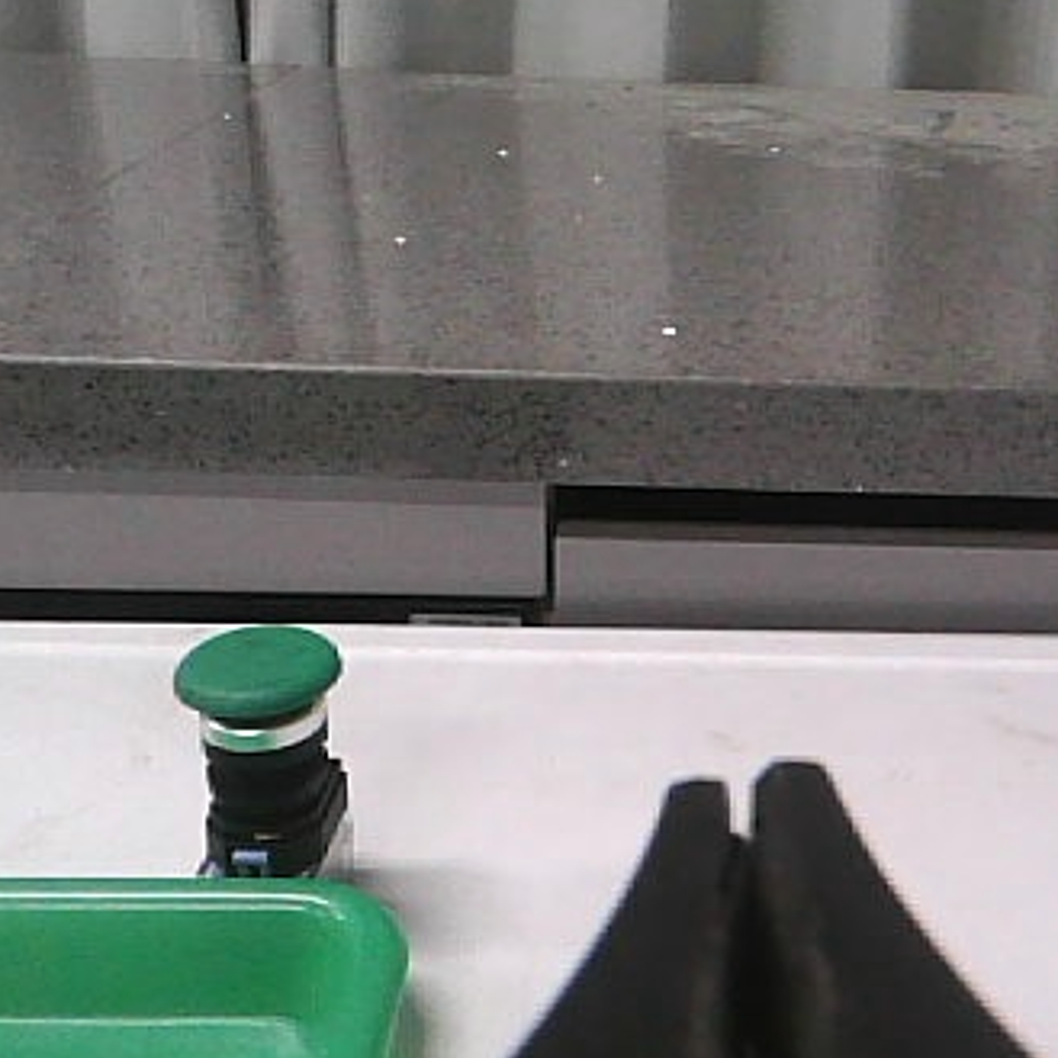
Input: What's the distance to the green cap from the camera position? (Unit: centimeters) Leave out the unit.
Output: 38.3
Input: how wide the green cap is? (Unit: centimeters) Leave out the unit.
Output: 3.8
